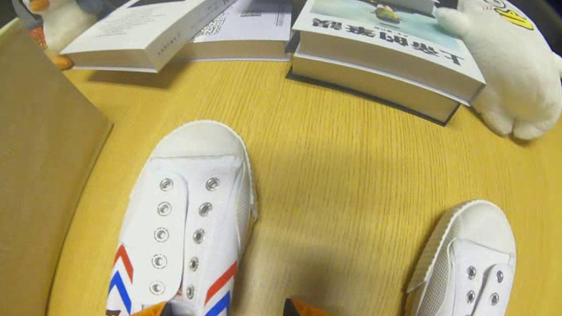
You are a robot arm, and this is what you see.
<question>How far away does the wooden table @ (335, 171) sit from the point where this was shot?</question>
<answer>Around 21.2 cm.</answer>
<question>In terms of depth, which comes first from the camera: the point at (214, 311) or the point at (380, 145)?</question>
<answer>The point at (214, 311) is closest.</answer>
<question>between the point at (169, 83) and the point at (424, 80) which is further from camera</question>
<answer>It would be the point at (169, 83).</answer>
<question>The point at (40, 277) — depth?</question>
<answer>Roughly 14.3 cm from the viewpoint.</answer>
